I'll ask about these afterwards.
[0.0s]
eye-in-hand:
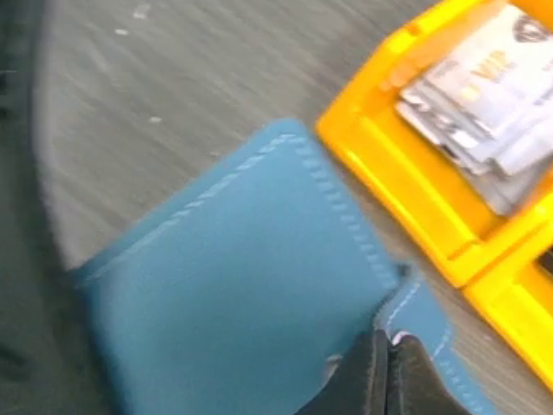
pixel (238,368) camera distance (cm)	14.5
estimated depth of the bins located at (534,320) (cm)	35.4
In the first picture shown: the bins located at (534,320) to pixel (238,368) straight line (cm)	25.5
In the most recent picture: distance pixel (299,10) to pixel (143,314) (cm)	33.6
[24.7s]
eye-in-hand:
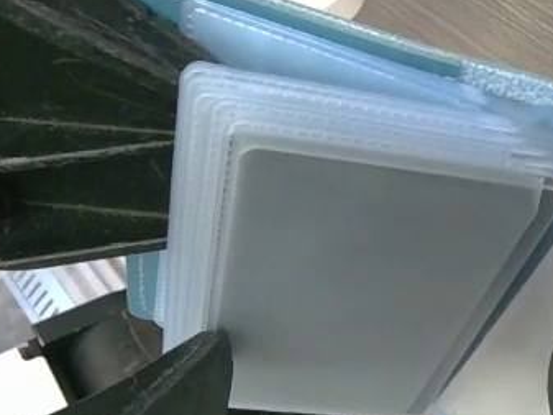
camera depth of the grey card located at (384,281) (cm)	12.7
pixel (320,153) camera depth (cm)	10.7
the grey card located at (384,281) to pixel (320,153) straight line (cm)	3.2
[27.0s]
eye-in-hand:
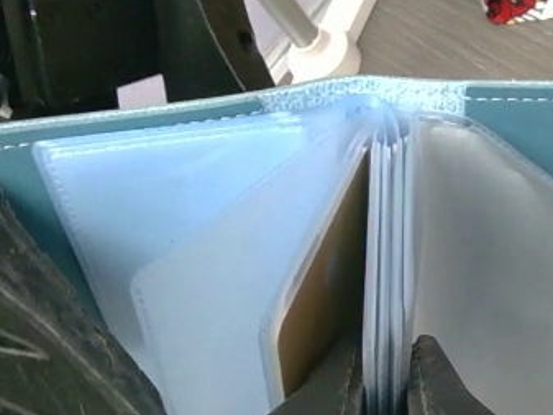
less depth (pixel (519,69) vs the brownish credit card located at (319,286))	brownish credit card located at (319,286)
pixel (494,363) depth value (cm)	15.9
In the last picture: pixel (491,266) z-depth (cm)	15.0
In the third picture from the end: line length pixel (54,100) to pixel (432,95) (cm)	20.7
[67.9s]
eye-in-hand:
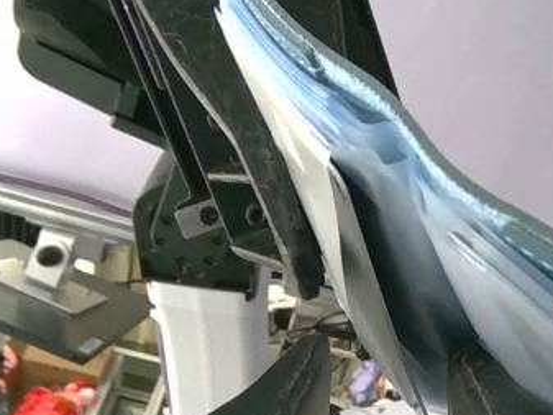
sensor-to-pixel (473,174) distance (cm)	68.6
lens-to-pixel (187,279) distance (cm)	35.1
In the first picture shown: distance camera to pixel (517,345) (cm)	36.1
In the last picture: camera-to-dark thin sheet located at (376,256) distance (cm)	13.1
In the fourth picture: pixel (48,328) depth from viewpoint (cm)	69.7
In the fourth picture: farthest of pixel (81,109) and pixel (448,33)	pixel (81,109)
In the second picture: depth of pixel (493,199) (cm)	11.4
